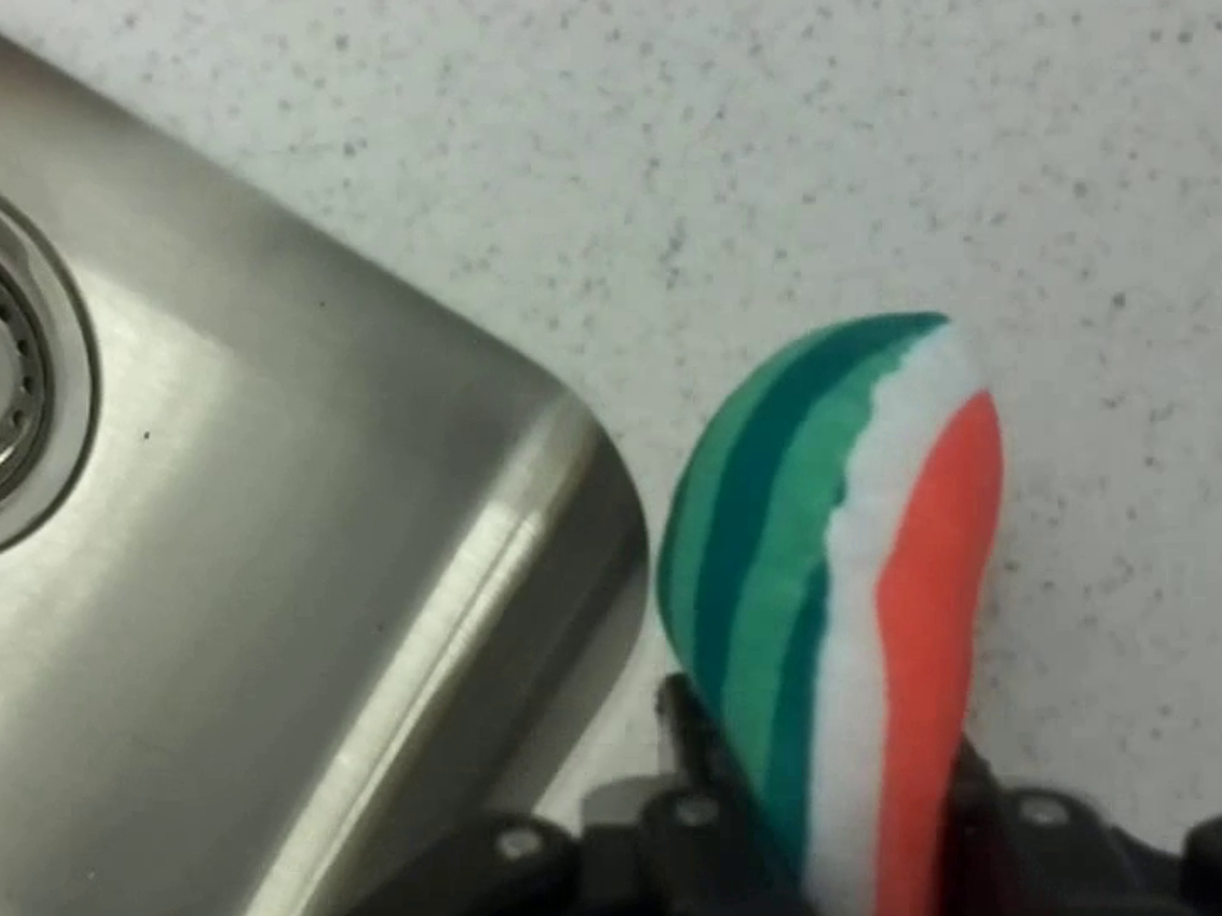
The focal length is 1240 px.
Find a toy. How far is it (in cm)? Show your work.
Location: (830, 582)
Edges: (674, 655), (969, 678)
Size in the image = sqrt((969 - 674)^2 + (678 - 655)^2) = 296 px
Physical size ≈ 3.5 cm
Depth = focal length * physical size / size in the image = 1240 * 3.5 / 296 = 14.7 cm
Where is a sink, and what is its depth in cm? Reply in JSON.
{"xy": [286, 546], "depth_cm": 36.8}
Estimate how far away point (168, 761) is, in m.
0.382
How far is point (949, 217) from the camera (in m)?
0.195
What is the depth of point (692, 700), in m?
0.157
